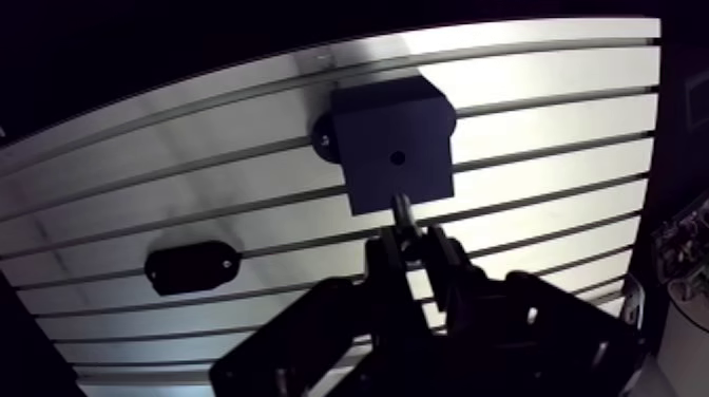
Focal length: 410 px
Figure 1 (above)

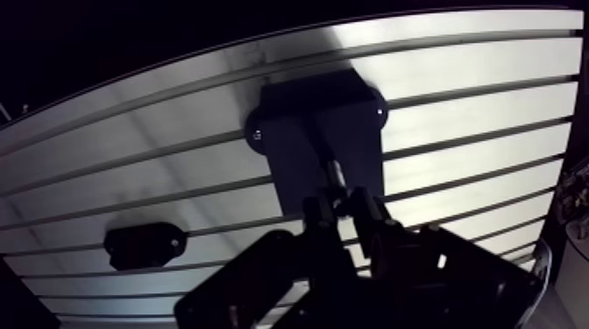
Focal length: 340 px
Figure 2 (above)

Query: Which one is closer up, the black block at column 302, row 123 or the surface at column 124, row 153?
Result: black block at column 302, row 123
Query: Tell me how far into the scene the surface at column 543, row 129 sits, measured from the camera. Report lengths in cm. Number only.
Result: 28.1
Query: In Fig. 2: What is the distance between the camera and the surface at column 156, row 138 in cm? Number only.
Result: 28.0
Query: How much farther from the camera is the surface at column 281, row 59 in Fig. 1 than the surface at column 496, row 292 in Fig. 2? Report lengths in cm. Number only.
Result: 20.0
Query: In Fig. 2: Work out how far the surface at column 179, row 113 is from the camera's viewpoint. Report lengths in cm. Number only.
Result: 26.8
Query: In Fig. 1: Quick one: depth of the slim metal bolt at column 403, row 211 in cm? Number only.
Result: 19.8
